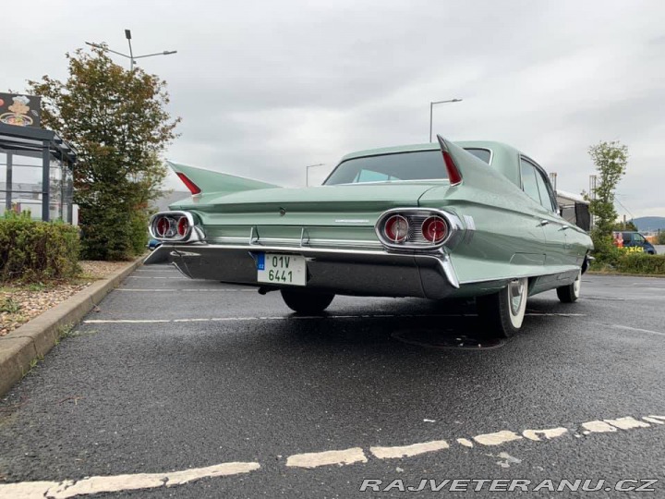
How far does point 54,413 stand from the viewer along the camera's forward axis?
2168mm

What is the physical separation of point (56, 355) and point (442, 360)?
2.53 meters

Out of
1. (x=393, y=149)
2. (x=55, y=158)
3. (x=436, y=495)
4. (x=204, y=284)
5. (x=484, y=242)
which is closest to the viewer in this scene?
(x=436, y=495)

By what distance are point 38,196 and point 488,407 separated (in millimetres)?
10528

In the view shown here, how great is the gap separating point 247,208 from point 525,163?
2.76 m

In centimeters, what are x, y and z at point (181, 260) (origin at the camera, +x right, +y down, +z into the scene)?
(-111, 8, 353)

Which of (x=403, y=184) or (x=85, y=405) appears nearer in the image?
(x=85, y=405)

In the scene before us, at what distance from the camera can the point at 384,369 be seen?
2.96 metres

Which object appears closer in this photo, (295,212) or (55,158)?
(295,212)

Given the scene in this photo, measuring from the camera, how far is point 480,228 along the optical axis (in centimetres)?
282

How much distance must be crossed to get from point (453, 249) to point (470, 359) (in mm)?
1012

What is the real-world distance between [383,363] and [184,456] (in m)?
1.56

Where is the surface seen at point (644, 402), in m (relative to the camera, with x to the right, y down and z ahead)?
(1.61, 0.79, 2.49)

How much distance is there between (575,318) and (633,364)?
6.53ft

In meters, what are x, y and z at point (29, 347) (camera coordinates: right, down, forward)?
(-1.81, 0.59, 2.86)

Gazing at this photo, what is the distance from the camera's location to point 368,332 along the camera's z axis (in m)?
4.07

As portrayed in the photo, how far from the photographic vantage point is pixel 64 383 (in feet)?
8.50

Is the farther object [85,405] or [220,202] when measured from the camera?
[220,202]

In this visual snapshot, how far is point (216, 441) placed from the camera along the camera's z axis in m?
1.92

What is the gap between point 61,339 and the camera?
3.55 metres

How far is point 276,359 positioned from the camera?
3.12 m

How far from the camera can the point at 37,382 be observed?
2.59 metres

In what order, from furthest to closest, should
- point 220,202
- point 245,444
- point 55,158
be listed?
point 55,158, point 220,202, point 245,444
